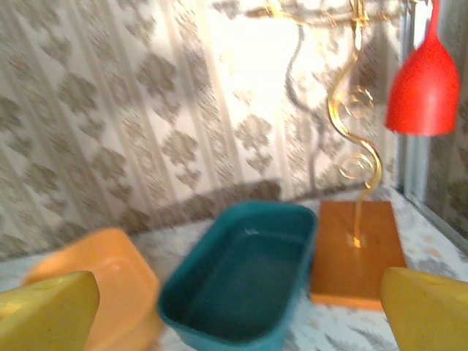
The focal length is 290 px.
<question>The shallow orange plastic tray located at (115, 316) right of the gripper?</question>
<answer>no</answer>
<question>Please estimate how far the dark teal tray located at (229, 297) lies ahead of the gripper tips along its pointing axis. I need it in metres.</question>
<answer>0.221 metres</answer>
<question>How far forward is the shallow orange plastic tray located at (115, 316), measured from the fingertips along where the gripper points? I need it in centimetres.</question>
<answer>22.0 centimetres</answer>
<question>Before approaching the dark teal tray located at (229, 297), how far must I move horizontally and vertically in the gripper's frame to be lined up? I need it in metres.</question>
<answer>left 0.008 metres and down 0.255 metres</answer>
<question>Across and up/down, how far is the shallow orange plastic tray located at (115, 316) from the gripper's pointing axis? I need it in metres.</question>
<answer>left 0.176 metres and down 0.290 metres</answer>
